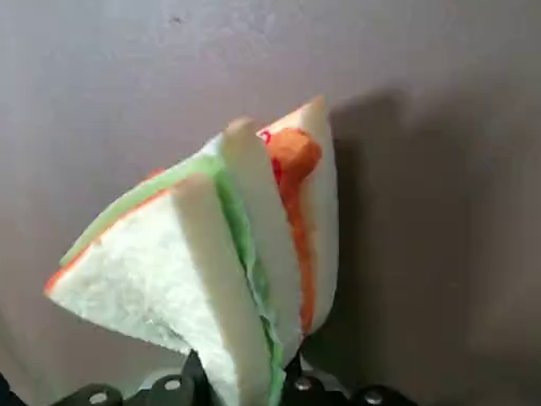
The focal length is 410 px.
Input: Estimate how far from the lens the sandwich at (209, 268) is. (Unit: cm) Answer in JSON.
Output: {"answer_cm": 8.8}
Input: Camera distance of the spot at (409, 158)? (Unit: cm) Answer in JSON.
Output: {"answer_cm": 11.4}
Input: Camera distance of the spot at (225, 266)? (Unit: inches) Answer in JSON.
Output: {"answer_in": 3.5}
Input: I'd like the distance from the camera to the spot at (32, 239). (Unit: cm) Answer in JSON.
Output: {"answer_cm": 32.2}
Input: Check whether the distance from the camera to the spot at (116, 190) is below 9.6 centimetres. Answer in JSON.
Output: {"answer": false}
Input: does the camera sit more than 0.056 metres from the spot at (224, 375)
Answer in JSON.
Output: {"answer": true}
